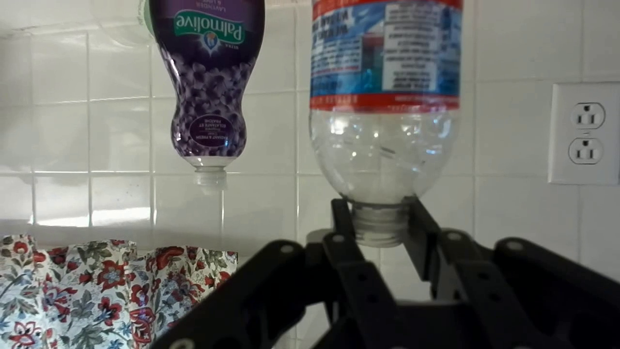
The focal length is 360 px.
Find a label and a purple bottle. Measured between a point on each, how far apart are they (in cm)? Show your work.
Label: pixel (386, 42), depth ≈ 12.9 cm
Purple bottle: pixel (207, 30), depth ≈ 30.4 cm
Difference in the image plane ≈ 14.0 cm
Depth difference = 30.4 - 12.9 = 17.5 cm
Total distance = √(difference in the image plane² + depth difference²) = √(14.0² + 17.5²) = 22.4 cm
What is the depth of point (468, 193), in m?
0.416
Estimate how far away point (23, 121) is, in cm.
57.7
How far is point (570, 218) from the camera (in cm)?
39.2
